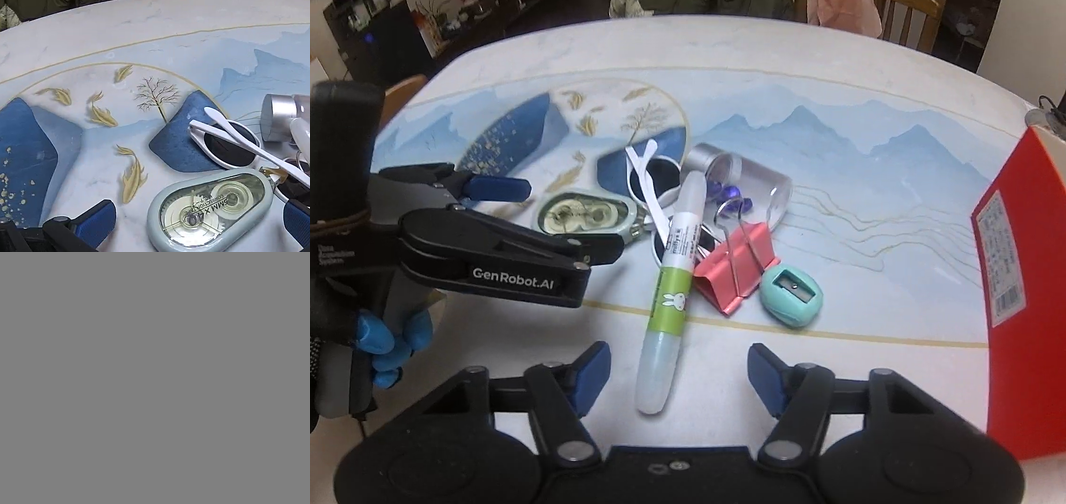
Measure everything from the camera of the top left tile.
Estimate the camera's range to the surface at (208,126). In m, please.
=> 0.186 m
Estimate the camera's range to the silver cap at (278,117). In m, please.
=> 0.173 m
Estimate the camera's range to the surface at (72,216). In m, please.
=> 0.164 m
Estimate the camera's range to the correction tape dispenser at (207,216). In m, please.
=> 0.145 m
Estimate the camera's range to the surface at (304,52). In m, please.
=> 0.305 m
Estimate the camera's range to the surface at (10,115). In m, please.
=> 0.239 m
